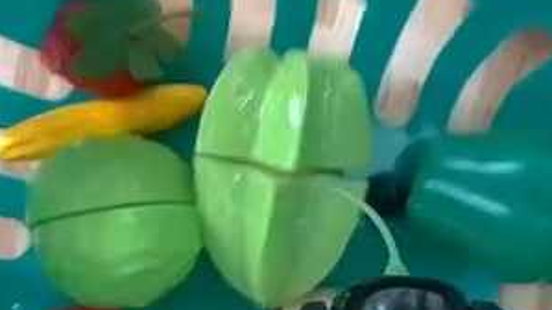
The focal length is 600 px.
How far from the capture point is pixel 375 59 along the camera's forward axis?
19.4 cm

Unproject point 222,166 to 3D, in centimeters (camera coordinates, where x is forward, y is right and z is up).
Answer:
(17.1, -1.4, -0.4)

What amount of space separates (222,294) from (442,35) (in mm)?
109

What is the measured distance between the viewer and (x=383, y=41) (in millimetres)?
185

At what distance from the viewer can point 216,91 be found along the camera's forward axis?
0.17 m

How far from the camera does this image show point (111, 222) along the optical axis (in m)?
0.17

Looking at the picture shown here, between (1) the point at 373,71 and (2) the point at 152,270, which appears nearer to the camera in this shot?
(2) the point at 152,270

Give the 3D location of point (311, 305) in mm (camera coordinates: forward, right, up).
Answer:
(102, 6, -26)

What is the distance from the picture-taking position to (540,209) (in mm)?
163

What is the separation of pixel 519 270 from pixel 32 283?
6.06 inches

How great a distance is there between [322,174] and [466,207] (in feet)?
0.14

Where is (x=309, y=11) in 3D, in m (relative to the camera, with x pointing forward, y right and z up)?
(0.181, 0.010, 0.041)

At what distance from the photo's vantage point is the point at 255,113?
16.8cm

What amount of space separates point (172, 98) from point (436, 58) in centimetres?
8.3

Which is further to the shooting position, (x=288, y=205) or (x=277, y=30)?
(x=277, y=30)

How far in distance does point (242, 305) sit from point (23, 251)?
73mm

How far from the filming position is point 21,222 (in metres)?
0.20

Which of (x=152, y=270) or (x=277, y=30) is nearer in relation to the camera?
(x=152, y=270)

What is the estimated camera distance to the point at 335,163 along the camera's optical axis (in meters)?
0.17

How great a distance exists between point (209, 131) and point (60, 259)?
54 millimetres

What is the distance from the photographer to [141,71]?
18.6 centimetres
